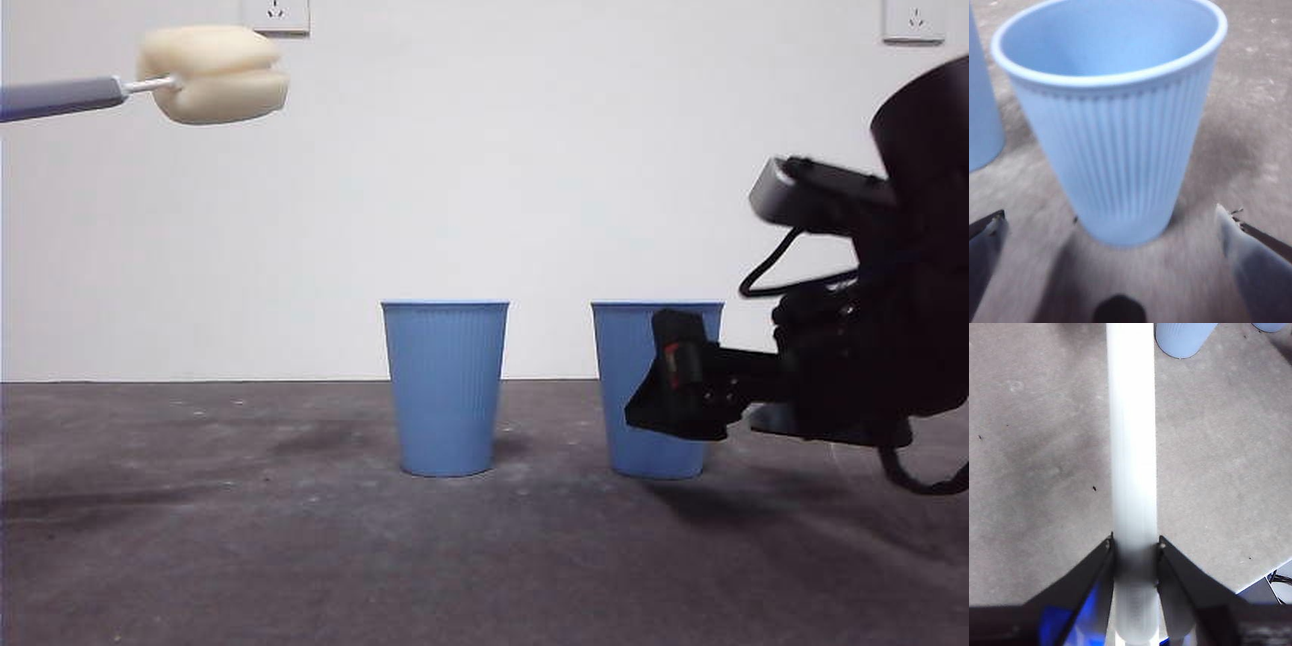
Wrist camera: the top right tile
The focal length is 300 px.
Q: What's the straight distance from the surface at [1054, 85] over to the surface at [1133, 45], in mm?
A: 76 millimetres
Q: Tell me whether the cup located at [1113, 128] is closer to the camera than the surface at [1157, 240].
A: yes
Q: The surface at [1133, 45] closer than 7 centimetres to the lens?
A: no
